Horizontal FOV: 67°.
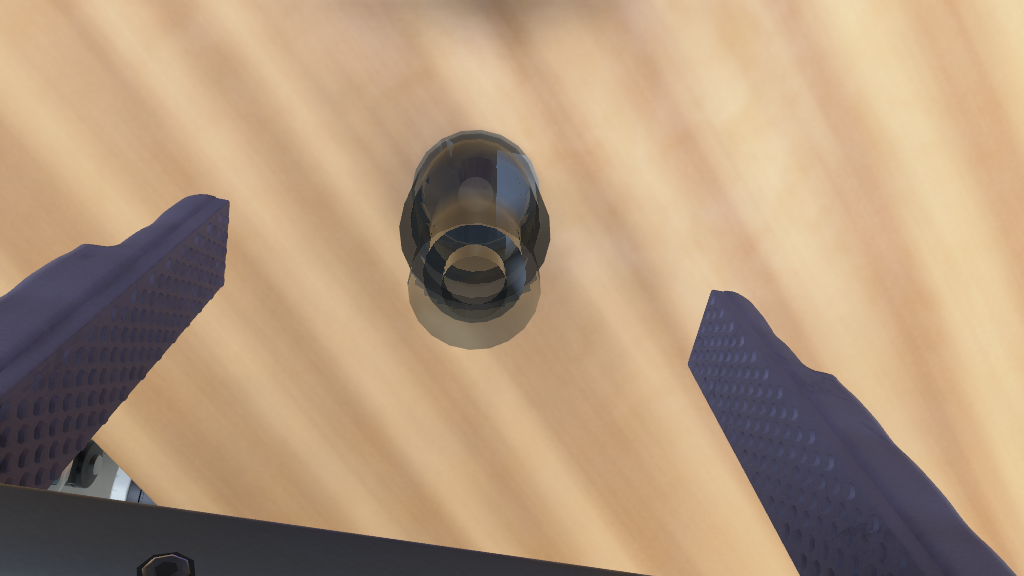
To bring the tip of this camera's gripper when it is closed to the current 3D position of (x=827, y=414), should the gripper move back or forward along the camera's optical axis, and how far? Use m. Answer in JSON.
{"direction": "back", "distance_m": 0.059}

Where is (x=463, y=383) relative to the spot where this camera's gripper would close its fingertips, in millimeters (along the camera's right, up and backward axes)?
(-17, -56, -236)

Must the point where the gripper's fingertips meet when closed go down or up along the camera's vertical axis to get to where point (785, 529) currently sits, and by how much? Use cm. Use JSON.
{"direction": "down", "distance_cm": 4.7}

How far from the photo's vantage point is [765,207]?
419 mm

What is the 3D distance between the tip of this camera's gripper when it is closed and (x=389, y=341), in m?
0.235

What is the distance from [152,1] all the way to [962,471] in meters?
0.530

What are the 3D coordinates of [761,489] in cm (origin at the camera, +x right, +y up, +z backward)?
(5.2, -4.2, -16.1)

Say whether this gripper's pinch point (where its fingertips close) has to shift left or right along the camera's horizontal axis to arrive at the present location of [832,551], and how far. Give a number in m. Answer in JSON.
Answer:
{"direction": "right", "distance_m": 0.066}

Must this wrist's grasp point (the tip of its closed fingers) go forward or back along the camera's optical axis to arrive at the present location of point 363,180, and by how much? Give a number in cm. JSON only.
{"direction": "forward", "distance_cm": 19.8}

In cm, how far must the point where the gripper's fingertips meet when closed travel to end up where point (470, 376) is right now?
24.1

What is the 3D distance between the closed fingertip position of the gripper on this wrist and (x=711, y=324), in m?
0.065

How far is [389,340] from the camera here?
17.08 inches

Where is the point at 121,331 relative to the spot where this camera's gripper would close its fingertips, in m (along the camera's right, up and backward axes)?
(-0.060, -0.008, 0.067)

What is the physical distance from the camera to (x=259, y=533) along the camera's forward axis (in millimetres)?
74

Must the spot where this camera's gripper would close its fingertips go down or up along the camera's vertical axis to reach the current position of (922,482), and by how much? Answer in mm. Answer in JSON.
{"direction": "down", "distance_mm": 34}

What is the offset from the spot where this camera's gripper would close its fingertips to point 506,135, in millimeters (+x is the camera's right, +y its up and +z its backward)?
(8, 79, -193)

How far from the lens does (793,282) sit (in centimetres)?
43.3

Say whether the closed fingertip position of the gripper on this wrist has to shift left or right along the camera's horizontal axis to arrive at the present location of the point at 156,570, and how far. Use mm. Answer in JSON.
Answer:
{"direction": "left", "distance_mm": 20}

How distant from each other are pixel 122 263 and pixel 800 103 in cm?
35.3

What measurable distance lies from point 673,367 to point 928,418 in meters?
0.162
